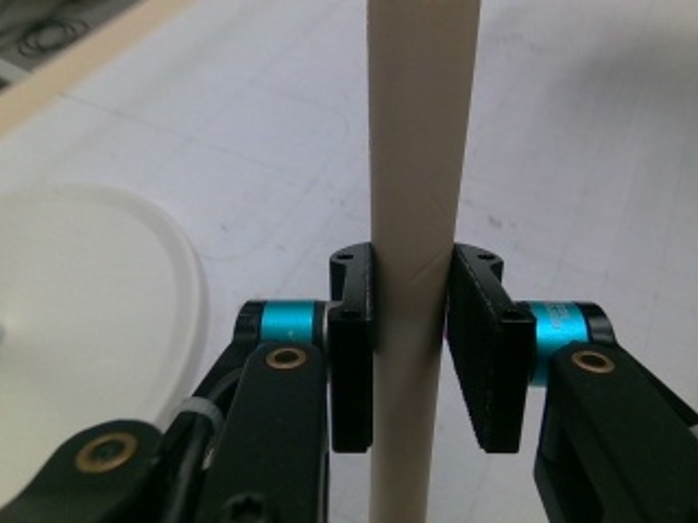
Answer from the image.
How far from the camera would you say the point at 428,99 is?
around 77 millimeters

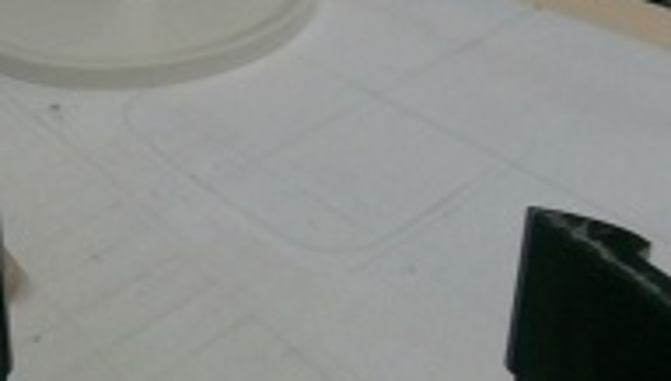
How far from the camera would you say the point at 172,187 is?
around 298 millimeters

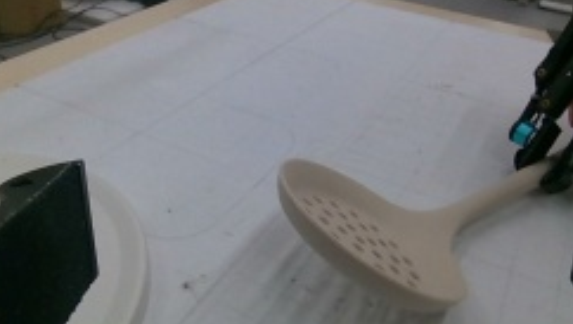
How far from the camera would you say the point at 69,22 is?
around 2187 millimeters

